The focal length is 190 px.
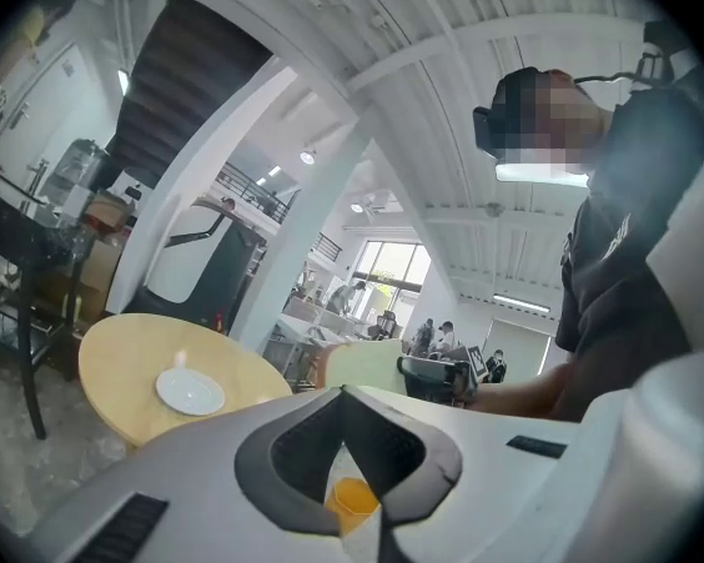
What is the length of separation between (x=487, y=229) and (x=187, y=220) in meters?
3.11

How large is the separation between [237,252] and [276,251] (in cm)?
38.0

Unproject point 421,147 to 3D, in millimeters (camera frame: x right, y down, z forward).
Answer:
(679, -1300, 1585)

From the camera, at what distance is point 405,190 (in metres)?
1.97

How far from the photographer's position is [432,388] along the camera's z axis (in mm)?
240

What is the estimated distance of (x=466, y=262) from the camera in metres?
3.17

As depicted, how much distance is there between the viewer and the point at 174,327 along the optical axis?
44.2cm

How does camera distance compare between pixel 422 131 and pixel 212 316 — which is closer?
pixel 212 316

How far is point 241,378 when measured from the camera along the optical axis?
0.42 m

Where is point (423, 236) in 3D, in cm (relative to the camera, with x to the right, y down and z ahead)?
(104.6, -66.0, 264.8)

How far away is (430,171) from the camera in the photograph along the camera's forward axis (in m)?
1.81

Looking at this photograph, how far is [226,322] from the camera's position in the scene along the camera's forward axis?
124.6 centimetres

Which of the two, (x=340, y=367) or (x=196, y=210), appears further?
(x=196, y=210)

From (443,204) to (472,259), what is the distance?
1346 mm

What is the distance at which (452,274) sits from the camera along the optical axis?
3493 mm

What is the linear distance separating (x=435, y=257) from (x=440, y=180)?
1.45 meters

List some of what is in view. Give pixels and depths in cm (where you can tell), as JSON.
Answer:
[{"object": "bread", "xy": [365, 366], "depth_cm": 20.1}, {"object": "plate", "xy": [189, 391], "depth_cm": 24.9}, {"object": "table", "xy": [119, 355]}]

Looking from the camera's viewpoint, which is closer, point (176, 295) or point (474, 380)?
point (474, 380)
